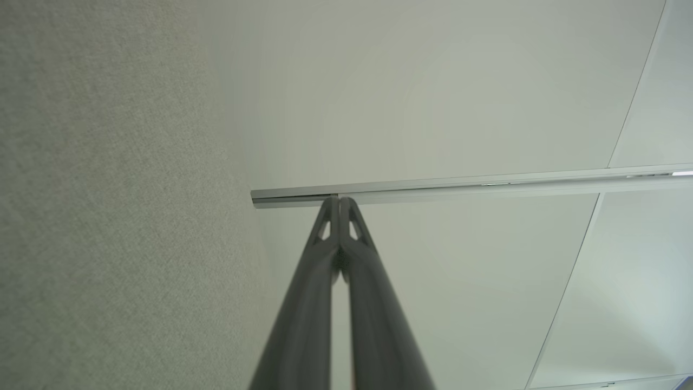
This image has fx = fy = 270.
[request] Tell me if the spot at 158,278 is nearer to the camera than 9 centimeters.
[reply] no
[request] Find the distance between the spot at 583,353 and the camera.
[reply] approximately 102.4 centimeters
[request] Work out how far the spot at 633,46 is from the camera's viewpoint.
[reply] approximately 59.4 centimeters
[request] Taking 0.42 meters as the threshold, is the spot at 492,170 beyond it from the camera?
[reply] yes
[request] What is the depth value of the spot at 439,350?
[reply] approximately 105.4 centimeters
